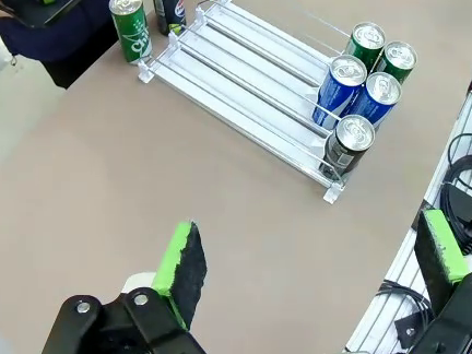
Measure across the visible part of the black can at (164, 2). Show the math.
Physical size ≈ 4.9 cm
Edges: (154, 4), (183, 1)
Size in pixels = √((183 − 154)² + (4 − 1)²) = 29 px
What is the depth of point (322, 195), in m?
0.598
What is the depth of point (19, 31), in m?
0.626
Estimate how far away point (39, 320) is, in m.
0.442
